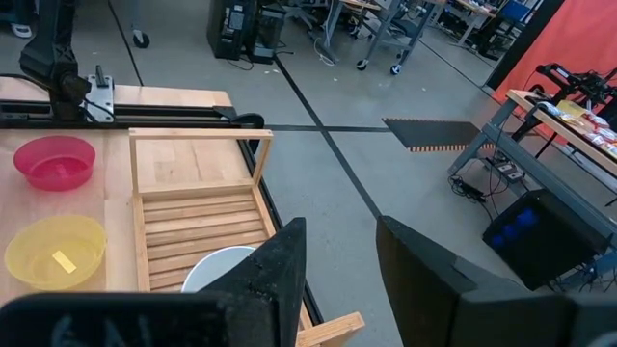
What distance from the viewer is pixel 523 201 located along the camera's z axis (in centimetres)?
200.9

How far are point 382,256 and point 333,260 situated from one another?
168.6 centimetres

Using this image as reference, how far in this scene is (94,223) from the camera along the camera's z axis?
1.644 feet

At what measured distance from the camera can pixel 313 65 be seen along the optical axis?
11.597 ft

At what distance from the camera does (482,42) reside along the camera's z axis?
637.9 cm

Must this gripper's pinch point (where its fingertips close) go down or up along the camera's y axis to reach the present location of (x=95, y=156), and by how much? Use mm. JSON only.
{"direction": "up", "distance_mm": 61}

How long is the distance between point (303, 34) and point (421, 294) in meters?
4.539

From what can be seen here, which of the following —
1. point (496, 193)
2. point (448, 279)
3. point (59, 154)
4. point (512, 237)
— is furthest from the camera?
point (496, 193)

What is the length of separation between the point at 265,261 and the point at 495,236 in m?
2.538

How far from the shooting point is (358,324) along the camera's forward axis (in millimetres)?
396

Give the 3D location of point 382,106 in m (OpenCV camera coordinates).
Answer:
(0.783, -0.751, 3.331)

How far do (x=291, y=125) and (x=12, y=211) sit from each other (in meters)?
2.104

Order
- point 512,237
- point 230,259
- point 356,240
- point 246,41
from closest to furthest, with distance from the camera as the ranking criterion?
1. point 230,259
2. point 356,240
3. point 512,237
4. point 246,41

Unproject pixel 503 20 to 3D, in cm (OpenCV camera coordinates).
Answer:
(385.6, -309.0, 609.6)

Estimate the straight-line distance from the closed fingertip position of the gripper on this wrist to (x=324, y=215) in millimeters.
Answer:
1852

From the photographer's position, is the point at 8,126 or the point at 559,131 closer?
the point at 8,126

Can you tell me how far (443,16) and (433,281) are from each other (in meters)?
8.391

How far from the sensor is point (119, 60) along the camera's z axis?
2.455 metres

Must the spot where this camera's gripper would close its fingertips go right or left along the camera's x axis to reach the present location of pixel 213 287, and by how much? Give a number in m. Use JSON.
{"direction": "left", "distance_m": 0.029}

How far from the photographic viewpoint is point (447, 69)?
514.8cm

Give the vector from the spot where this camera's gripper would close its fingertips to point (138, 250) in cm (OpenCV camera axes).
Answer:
(-30.1, 10.7, 41.7)

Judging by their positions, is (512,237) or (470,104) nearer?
(512,237)

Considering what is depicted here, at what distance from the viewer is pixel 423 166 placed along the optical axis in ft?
8.947

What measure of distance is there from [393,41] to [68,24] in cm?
402.7

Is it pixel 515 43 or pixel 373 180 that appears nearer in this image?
pixel 373 180

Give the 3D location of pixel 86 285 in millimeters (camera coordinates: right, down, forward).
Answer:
(-346, 170, 478)

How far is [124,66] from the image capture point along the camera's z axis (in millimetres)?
2405
